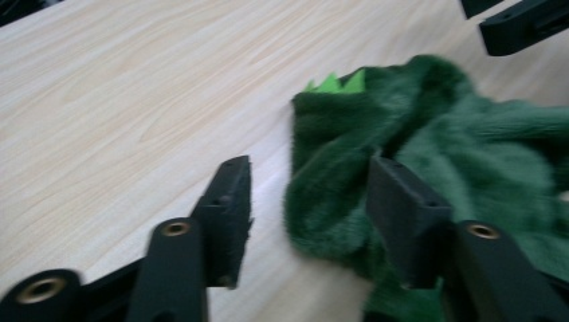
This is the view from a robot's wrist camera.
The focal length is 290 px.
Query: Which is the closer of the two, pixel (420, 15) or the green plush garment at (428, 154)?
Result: green plush garment at (428, 154)
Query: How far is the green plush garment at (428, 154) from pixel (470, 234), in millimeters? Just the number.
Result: 85
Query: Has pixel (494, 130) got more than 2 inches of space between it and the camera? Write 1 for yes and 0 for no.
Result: 1
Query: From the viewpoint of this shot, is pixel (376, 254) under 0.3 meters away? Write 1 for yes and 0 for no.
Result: 1
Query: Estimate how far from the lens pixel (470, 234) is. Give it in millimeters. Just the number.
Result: 64
